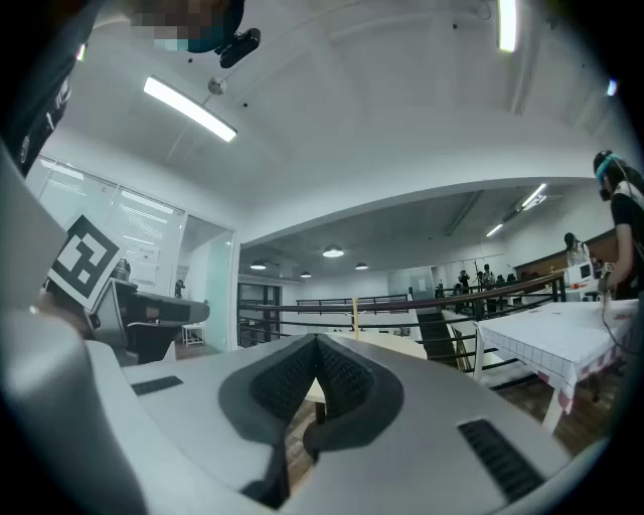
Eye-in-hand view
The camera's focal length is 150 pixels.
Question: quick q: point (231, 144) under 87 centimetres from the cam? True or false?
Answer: False

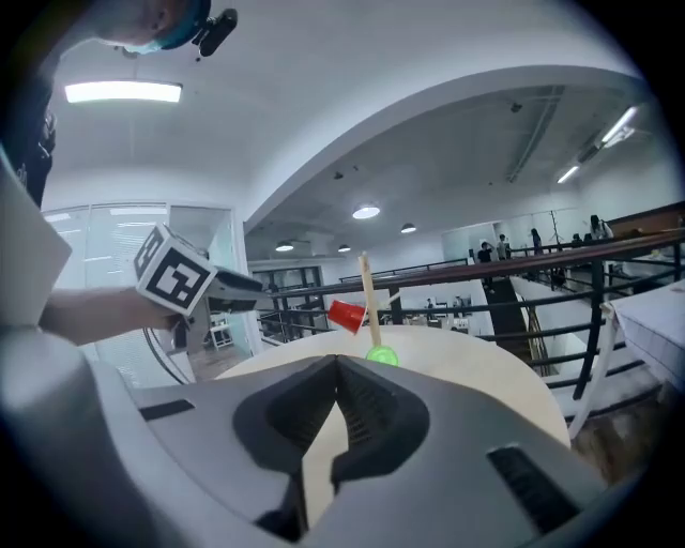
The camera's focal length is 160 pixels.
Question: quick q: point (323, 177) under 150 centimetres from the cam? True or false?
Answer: False

